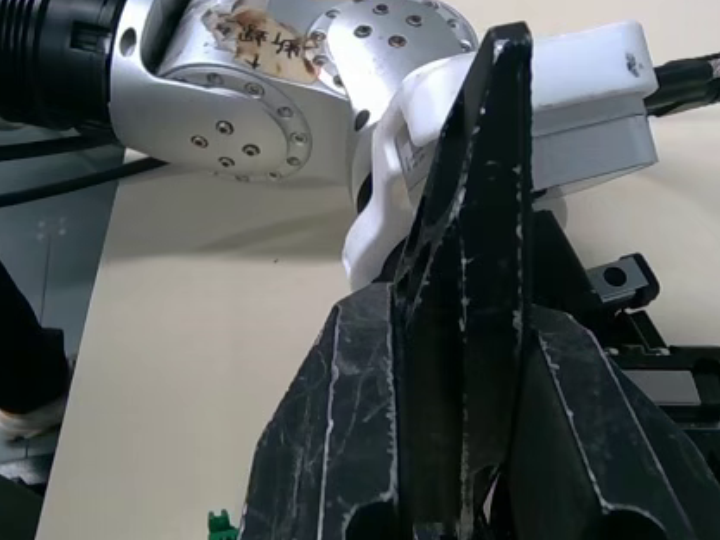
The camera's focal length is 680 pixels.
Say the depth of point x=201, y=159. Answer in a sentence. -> In this image, the depth of point x=201, y=159 is roughly 22.7 cm.
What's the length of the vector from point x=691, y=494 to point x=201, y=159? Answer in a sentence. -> The 3D distance between point x=691, y=494 and point x=201, y=159 comes to 19.5 cm.
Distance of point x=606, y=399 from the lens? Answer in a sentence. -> From the viewpoint of this photo, point x=606, y=399 is 6.8 cm away.
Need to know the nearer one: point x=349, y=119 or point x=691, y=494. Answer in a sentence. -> Of point x=691, y=494 and point x=349, y=119, the one nearer the lens is point x=691, y=494.
